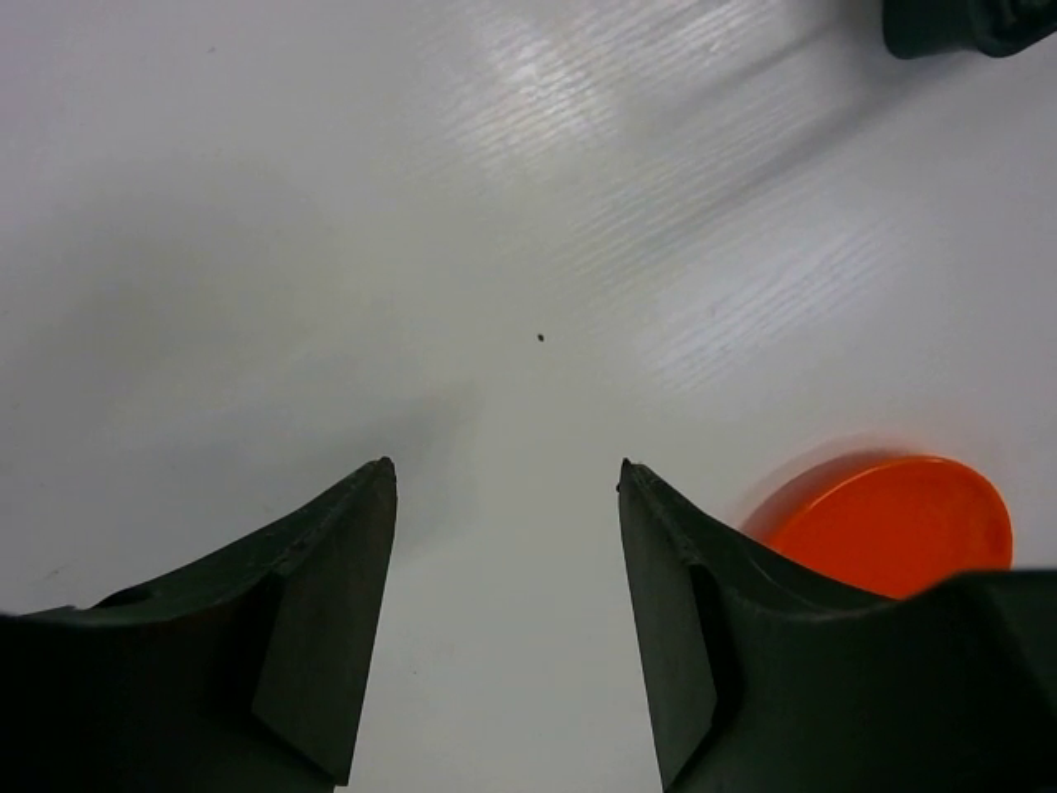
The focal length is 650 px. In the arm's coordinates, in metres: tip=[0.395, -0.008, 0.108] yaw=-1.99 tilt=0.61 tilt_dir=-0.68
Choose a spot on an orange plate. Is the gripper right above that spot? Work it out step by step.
Orange plate: at (912, 521)
Spot straight below the gripper: (469, 375)
Error right in the image ~ 0.210 m
Error up in the image ~ -0.086 m
Image right, in the arm's axes = (cos(yaw), sin(yaw)) = (cos(-1.99), sin(-1.99)) = (-0.407, -0.913)
Image up, in the arm's axes = (-sin(yaw), cos(yaw)) = (0.913, -0.407)
Move = error right * image right + error up * image up = 0.210 * (-0.407, -0.913) + (-0.086) * (0.913, -0.407) = (-0.164, -0.157) m
New position = tip + move = (0.395, -0.008) + (-0.164, -0.157) = (0.231, -0.165) m
Length of the move = sqrt((-0.164)**2 + (-0.157)**2) = 0.227 m
Lined up (within 0.02 m)? 0.227 >= 0.02, so no
